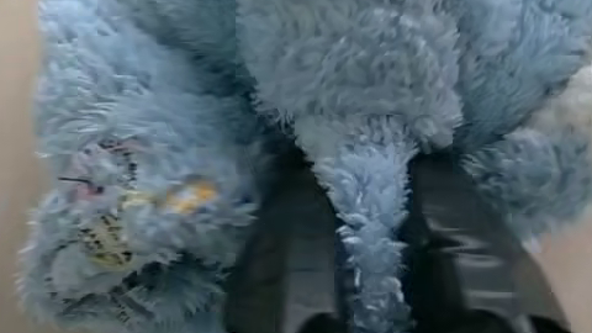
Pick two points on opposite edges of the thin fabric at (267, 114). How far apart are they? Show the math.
Physical span ≈ 7.7 cm
Endpoints: (36, 114), (532, 114)
Span in the image = 532 − 36 = 496 px
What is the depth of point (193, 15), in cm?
7.9
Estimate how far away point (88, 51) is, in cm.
7.4
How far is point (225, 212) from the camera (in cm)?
7.0
